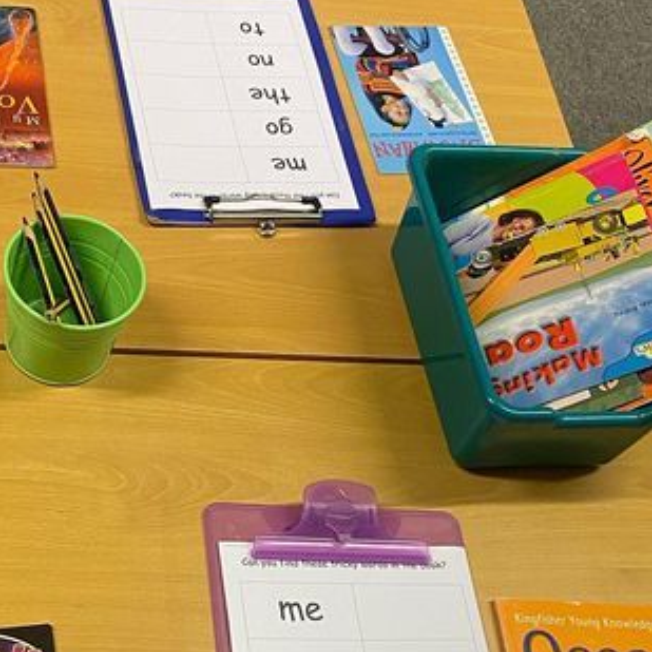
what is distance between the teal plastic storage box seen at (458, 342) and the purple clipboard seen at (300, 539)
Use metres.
About 0.19 m
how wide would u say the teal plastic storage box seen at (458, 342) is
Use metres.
About 0.19 m
